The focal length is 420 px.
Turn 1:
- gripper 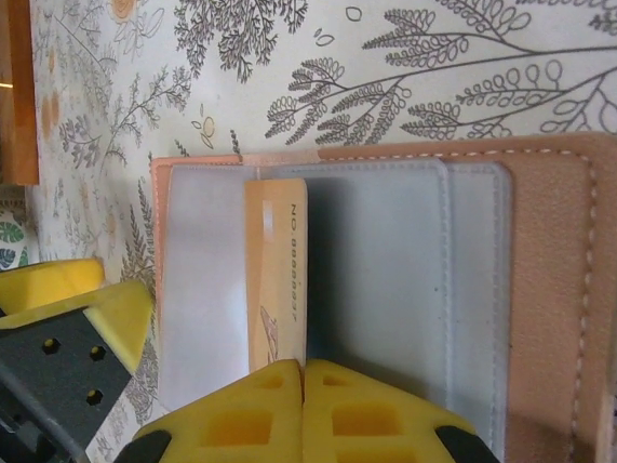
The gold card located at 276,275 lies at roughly 96 millimetres from the camera.
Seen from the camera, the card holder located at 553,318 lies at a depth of 67 millimetres.
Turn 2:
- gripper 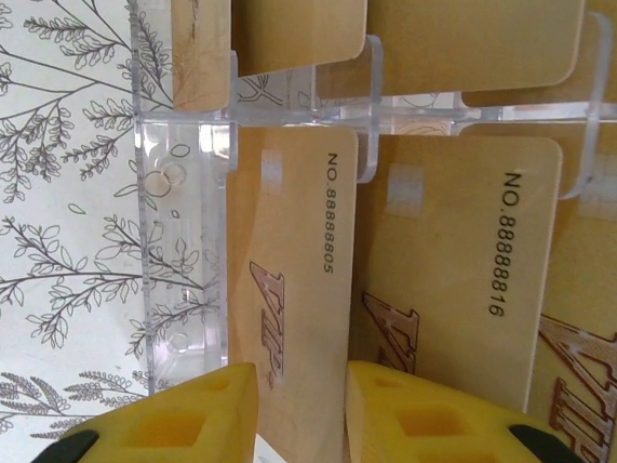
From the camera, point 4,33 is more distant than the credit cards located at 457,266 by 46 millimetres.
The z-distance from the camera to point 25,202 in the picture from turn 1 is 486 millimetres.
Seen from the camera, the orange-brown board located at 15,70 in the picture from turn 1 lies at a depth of 388 millimetres.
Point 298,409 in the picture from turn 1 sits 70 millimetres from the camera.
